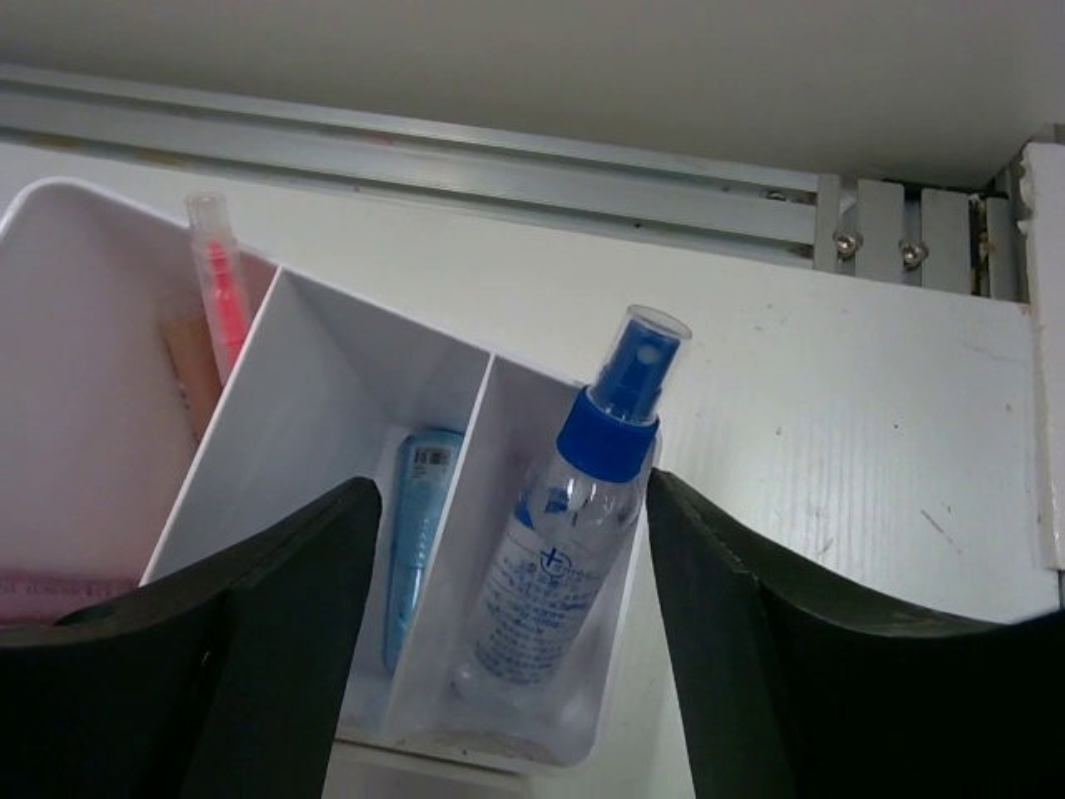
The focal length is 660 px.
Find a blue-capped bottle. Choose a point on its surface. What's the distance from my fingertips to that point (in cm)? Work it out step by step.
Where the fingertips would meet: pixel (512, 489), depth ≈ 14.9 cm
Blue-capped bottle: pixel (574, 516), depth ≈ 17.6 cm
Forward = object depth - fingertip depth = 17.6 - 14.9 = 2.7 cm
Right of the fingertips ≈ 1.6 cm
Down from the fingertips ≈ 1.1 cm
Total distance = sqrt(forward^2 + right^2 + down^2) = sqrt(2.7^2 + 1.6^2 + 1.1^2) = 3.3 cm
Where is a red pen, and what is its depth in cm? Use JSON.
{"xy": [217, 250], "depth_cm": 14.4}
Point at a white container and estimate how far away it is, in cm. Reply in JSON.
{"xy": [97, 448], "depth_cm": 16.5}
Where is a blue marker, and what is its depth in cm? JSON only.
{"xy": [426, 456], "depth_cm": 23.5}
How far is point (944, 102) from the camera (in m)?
0.281
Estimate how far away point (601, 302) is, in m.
0.276
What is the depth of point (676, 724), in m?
0.221
